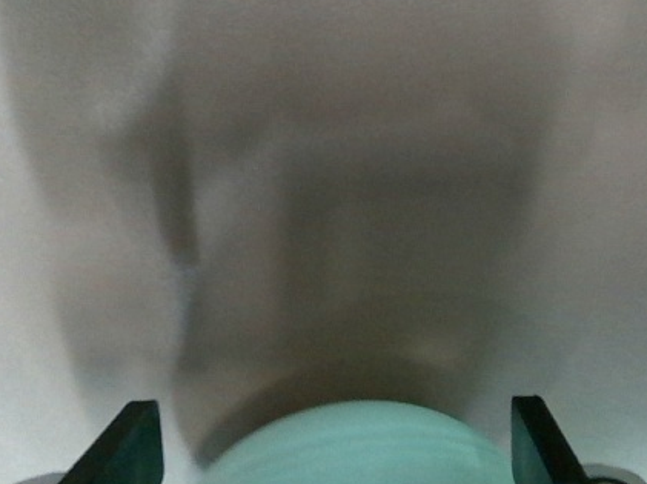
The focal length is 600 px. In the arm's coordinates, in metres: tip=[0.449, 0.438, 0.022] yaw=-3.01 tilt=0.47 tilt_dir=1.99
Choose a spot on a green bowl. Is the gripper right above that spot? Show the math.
Green bowl: at (345, 470)
Spot straight below the gripper: (339, 404)
Offset right in the image ≈ -0.001 m
Offset up in the image ≈ -0.001 m
Image right, in the arm's axes = (cos(yaw), sin(yaw)) = (cos(-3.01), sin(-3.01)) = (-0.991, -0.131)
Image up, in the arm's axes = (-sin(yaw), cos(yaw)) = (0.131, -0.991)
Move = offset right * image right + offset up * image up = -0.001 * (-0.991, -0.131) + (-0.001) * (0.131, -0.991) = (0.001, 0.001) m
New position = tip + move = (0.449, 0.438) + (0.001, 0.001) = (0.450, 0.439) m
Distance to move = sqrt(0.001^2 + 0.001^2) = 0.001 m
Lined up (within 0.02 m)? 0.001 < 0.02, so yes
